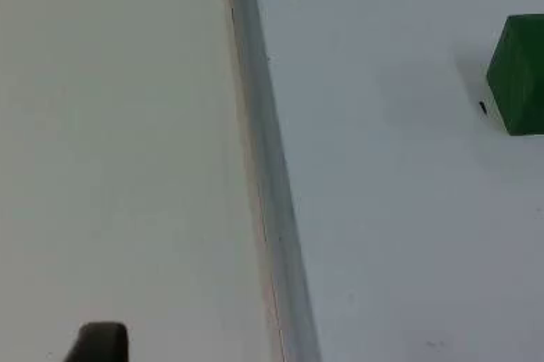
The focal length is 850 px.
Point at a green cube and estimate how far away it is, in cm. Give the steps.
Pixel: (539, 71)
Opposite edges: (538, 15), (538, 133)
Size in pixels = 133 - 15 = 118 px
True size ≈ 6.6 cm
Depth = focal length * true size / size in pixels = 850 * 6.6 / 118 = 47.5 cm
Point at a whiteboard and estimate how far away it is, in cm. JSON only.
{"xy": [428, 233], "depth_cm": 45.1}
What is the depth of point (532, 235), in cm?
44.9
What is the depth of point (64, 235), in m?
0.456
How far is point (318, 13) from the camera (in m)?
0.568
